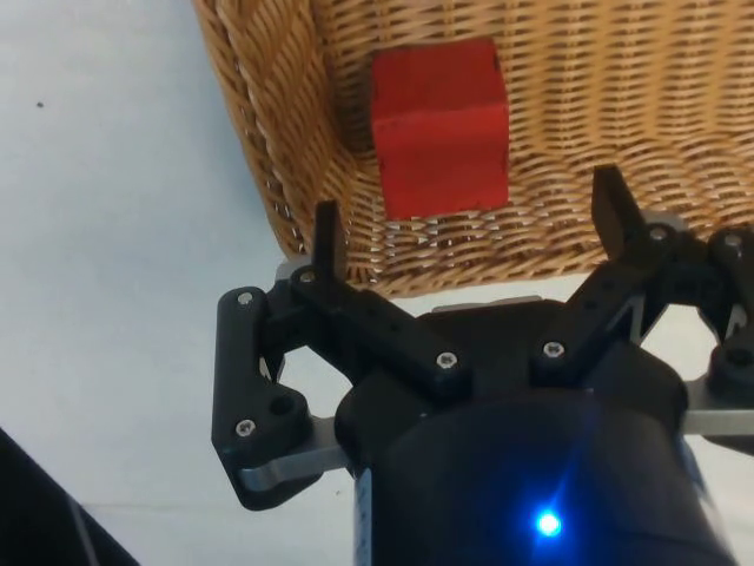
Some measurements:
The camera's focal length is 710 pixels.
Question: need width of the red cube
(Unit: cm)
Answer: 5.0 centimetres

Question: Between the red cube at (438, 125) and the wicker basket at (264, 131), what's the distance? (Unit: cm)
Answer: 6.3 centimetres

